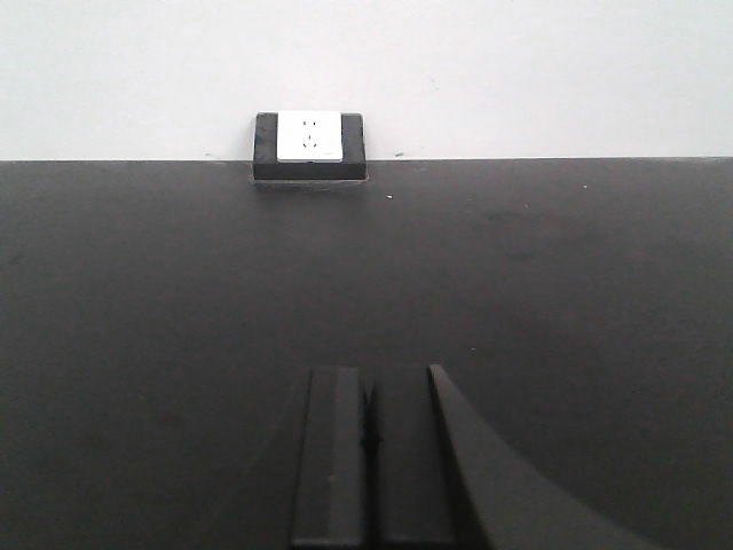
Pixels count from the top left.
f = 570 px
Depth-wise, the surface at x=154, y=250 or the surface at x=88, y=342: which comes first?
surface at x=88, y=342
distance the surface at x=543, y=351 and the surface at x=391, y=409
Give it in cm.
34.2
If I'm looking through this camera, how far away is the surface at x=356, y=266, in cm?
52.7
